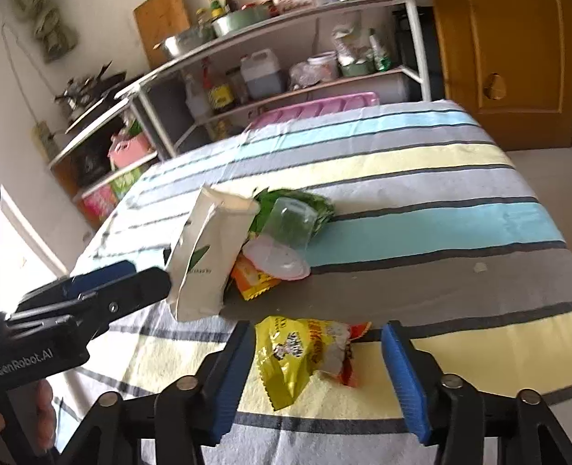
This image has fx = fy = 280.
[INFO] depth of the surface at (384, 64): 989 mm.
[INFO] depth of the surface at (427, 218): 188 mm.
[INFO] depth of the surface at (316, 181): 274 mm.
[INFO] depth of the surface at (347, 186): 249 mm.
[INFO] depth of the surface at (162, 335): 194 mm.
[INFO] depth of the surface at (489, 444): 74 mm.
[INFO] depth reading for the surface at (240, 157): 385 mm.
